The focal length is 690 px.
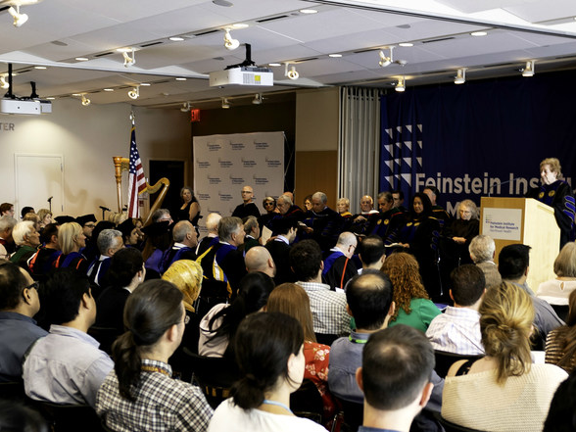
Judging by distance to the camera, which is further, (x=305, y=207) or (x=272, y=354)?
(x=305, y=207)

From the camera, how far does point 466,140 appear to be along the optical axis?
34.4 feet

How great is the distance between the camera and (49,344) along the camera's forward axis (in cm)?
280

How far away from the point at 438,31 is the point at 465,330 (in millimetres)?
4597

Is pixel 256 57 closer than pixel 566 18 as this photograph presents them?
No

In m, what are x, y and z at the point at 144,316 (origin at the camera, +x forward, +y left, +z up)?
(2.39, 0.49, -0.34)

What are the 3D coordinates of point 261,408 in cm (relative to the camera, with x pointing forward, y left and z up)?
(202, 8, -56)

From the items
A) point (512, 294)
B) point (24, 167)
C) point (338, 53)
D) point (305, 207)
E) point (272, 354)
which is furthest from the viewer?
point (24, 167)

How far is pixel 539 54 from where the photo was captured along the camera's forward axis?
8.41m

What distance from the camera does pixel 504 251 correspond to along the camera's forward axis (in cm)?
441

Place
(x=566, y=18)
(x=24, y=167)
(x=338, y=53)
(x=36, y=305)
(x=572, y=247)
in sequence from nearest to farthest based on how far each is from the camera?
(x=36, y=305) → (x=572, y=247) → (x=566, y=18) → (x=338, y=53) → (x=24, y=167)

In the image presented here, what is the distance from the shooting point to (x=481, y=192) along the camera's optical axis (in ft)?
33.8

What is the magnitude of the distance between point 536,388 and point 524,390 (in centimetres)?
4

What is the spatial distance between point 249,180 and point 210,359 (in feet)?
34.4

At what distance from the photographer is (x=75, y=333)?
284 centimetres

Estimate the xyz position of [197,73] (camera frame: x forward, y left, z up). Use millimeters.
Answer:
(10449, 1357, 2130)

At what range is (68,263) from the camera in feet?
19.7

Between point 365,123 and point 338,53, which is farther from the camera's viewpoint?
point 365,123

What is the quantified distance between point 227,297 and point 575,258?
264 cm

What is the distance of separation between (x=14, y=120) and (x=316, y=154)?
7065 mm

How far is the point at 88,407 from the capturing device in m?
2.59

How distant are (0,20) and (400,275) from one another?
17.5ft

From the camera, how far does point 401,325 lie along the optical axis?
194cm
